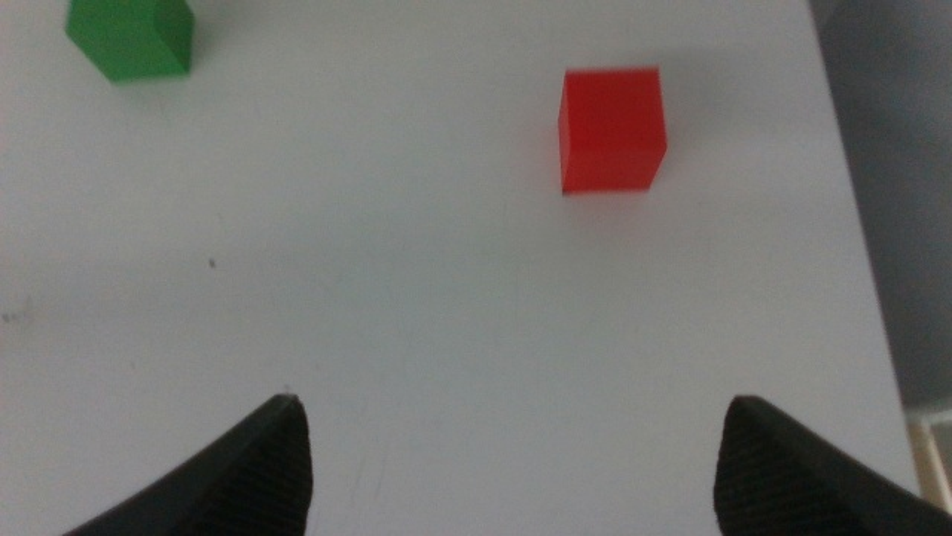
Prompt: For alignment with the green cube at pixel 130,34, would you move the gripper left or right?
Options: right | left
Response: left

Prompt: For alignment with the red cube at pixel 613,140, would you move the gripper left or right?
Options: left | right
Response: right

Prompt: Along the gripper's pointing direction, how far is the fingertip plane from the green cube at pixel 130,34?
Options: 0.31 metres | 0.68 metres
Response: 0.31 metres

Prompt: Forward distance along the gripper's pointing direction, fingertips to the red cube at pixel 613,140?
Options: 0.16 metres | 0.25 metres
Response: 0.25 metres

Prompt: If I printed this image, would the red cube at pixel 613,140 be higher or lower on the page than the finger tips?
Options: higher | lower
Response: higher

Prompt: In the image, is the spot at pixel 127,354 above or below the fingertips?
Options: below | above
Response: above

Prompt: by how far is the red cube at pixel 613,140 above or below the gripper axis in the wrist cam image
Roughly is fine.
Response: up 0.01 metres

